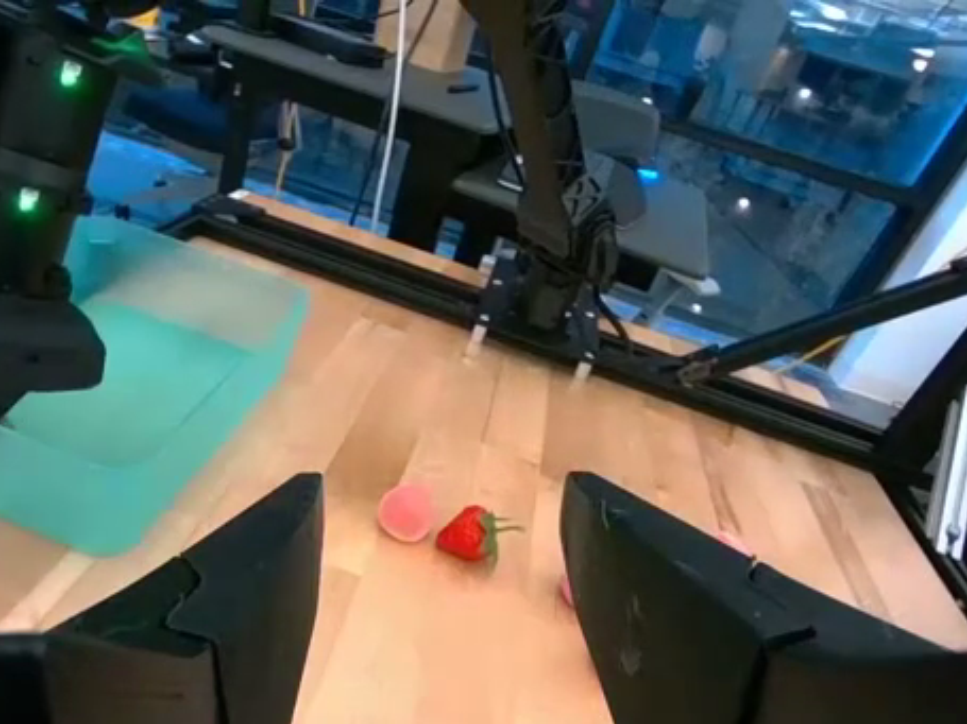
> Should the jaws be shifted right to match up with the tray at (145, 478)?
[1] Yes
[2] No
[2] No
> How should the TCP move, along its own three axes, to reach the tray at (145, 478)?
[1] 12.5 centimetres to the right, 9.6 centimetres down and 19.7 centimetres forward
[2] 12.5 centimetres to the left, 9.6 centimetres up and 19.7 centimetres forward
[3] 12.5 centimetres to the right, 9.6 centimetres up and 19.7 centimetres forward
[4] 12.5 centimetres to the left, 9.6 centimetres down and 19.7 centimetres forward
[4] 12.5 centimetres to the left, 9.6 centimetres down and 19.7 centimetres forward
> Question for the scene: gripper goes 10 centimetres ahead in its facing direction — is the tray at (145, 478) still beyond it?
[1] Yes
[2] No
[1] Yes
